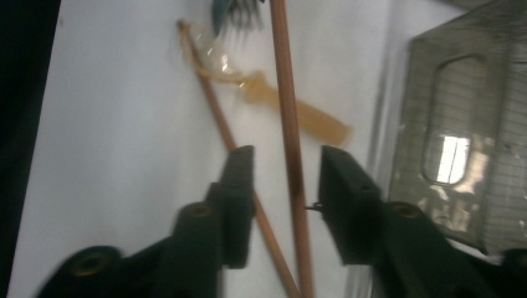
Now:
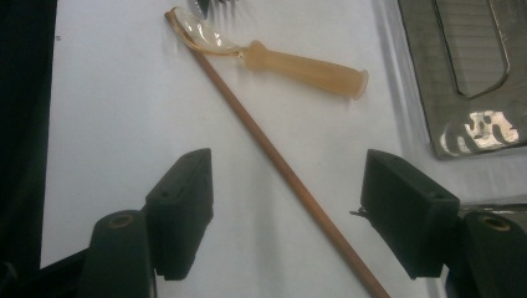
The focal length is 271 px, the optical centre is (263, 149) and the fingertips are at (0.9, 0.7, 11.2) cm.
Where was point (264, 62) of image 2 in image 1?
[261, 97]
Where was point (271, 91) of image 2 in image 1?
[262, 123]
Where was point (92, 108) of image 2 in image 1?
[86, 104]
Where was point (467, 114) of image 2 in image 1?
[423, 194]
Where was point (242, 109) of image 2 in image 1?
[230, 137]
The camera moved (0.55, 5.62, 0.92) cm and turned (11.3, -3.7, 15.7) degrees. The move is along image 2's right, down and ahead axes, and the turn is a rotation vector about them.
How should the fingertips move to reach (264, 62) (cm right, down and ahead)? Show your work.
Match in image 1: (261, 97)
Lens distortion: small
Without the rotation = (261, 97) rotated by (-11.3, 3.7, -15.7) degrees = (272, 150)
Disparity in y = 150 - 62 = 88 px
Pixels from centre = 150 - 149 = 1 px
Depth = (focal length × move down - pixels from centre × move ahead) / disparity = (271 × 5.62 - 1 × 0.92) / 88 = (1523.02 - 0.92) / 88 = 1522.1 / 88 = 17.3 cm
Right of the camera = (x - centre x) × depth / focal length = (264 - 263) × 17.3 / 271 = 0.1 cm
Down from the camera = (y - centre y) × depth / focal length = (62 - 149) × 17.3 / 271 = -5.6 cm
Offset = (right, down, depth) - fingertips = (0.1, -5.6, 17.3) - (0.9, 0.7, 11.2) = (-0.8, -6.3, 6.1) cm
If I closed now, would that point be between the fingertips? no
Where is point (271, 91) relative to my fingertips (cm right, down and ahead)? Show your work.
Match in image 1: (262, 123)
Lens distortion: small
Without the rotation = (262, 123) rotated by (-11.3, 3.7, -15.7) degrees = (280, 175)
Disparity in y = 175 - 91 = 84 px
Pixels from centre = 175 - 149 = 26 px
Depth = (focal length × move down - pixels from centre × move ahead) / disparity = (271 × 5.62 - 26 × 0.92) / 84 = (1523.02 - 23.92) / 84 = 1499.1 / 84 = 17.8 cm
Right of the camera = (x - centre x) × depth / focal length = (271 - 263) × 17.8 / 271 = 0.5 cm
Down from the camera = (y - centre y) × depth / focal length = (91 - 149) × 17.8 / 271 = -3.8 cm
Offset = (right, down, depth) - fingertips = (0.5, -3.8, 17.8) - (0.9, 0.7, 11.2) = (-0.4, -4.5, 6.6) cm
If I closed now, would that point be between the fingertips? no
